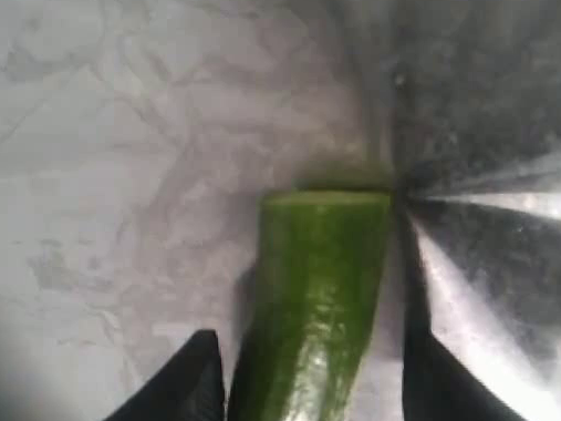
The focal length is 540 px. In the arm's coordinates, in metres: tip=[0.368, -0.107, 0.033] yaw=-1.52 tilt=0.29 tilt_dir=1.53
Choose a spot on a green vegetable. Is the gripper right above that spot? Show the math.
Green vegetable: pixel (309, 317)
Going straight down, the gripper lands at: (314, 369)
Error right in the picture ≈ 0.003 m
Error up in the picture ≈ 0.021 m
Picture right, in the arm's axes = (cos(yaw), sin(yaw)) = (cos(-1.52), sin(-1.52)) = (0.051, -0.999)
Picture up, in the arm's axes = (-sin(yaw), cos(yaw)) = (0.999, 0.051)
Move = error right * picture right + error up * picture up = 0.003 * (0.051, -0.999) + 0.021 * (0.999, 0.051) = (0.021, -0.002) m
New position = tip + move = (0.368, -0.107) + (0.021, -0.002) = (0.389, -0.109) m
Distance to move = sqrt(0.021^2 + (-0.002)^2) = 0.021 m
Lined up (within 0.02 m)? 0.021 >= 0.02, so no
